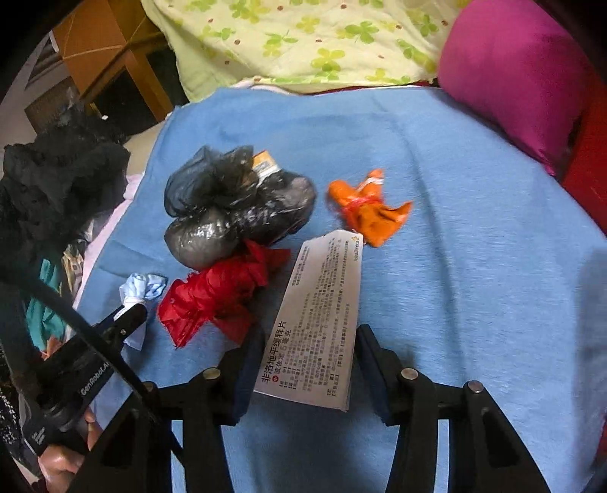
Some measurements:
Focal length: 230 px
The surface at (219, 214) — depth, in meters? 0.148
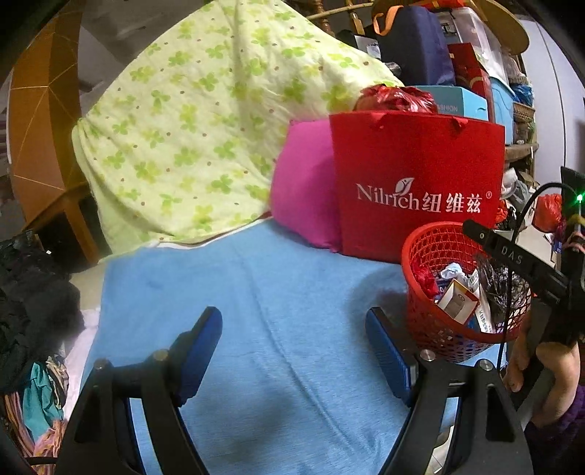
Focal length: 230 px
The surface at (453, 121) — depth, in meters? 0.234
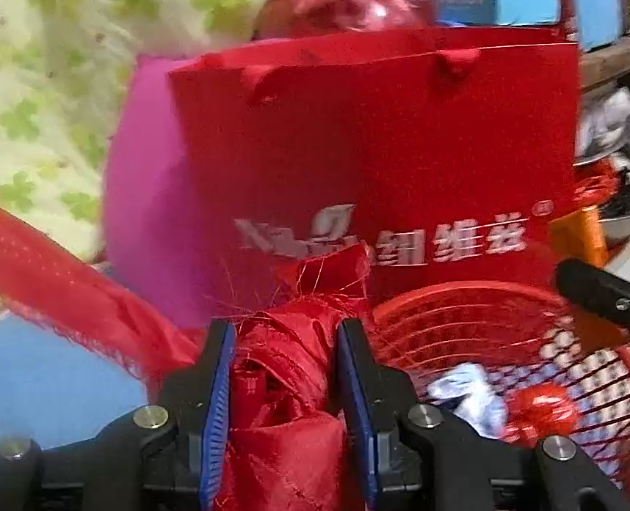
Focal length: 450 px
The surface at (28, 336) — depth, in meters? 0.608
